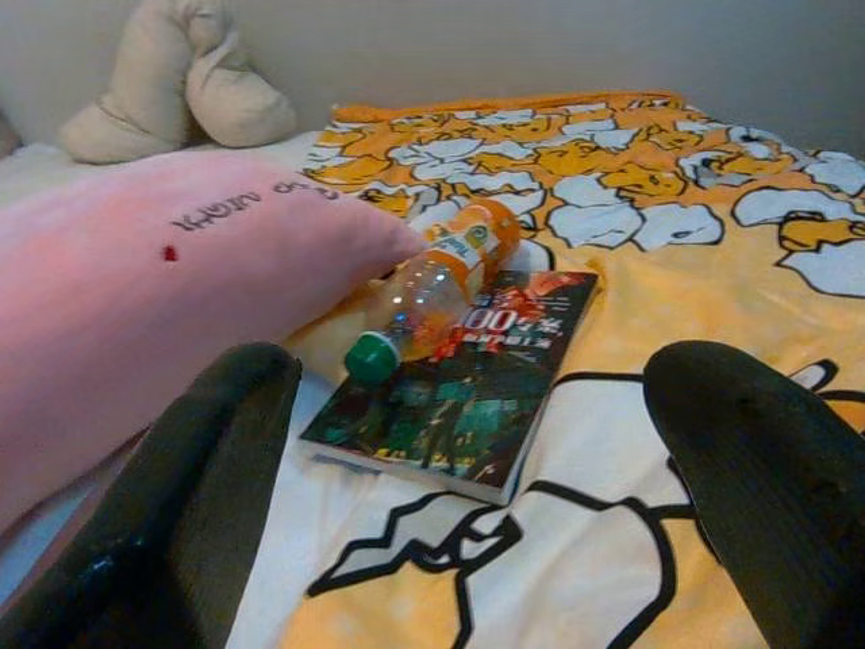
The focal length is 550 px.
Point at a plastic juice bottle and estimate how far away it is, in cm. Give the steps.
Position in the image: (430, 291)
Edge pixels: (400, 269), (460, 316)
Span in pixels = sqrt((460 - 400)^2 + (316 - 269)^2) = 76 px
True span ≈ 5.2 cm
Distance = focal length * true span / span in pixels = 550 * 5.2 / 76 = 37.6 cm
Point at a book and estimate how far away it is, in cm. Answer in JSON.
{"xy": [452, 422], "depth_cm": 31.2}
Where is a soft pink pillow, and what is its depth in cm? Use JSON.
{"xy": [154, 264], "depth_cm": 29.9}
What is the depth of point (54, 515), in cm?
30.4
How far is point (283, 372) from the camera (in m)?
0.10
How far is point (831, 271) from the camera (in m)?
0.46
